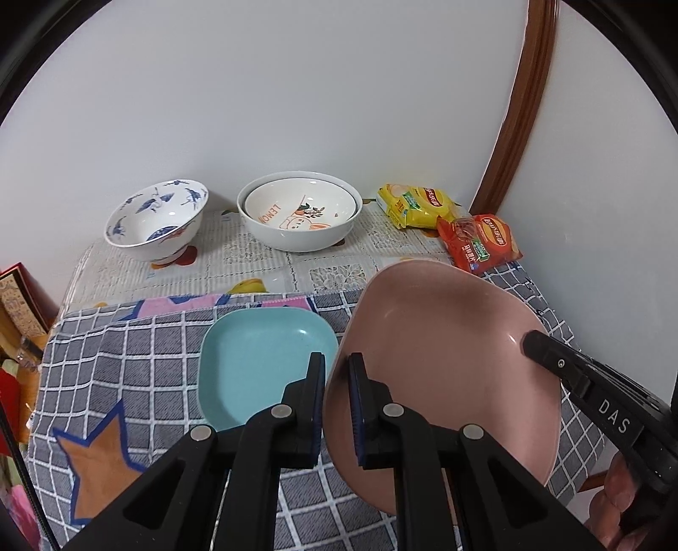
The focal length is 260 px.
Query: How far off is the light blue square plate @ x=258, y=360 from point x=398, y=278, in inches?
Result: 7.3
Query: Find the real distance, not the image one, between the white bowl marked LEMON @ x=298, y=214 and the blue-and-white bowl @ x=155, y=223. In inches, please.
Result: 10.5
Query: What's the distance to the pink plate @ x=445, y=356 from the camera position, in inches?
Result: 5.7
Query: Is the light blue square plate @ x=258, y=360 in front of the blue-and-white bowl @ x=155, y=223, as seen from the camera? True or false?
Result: true
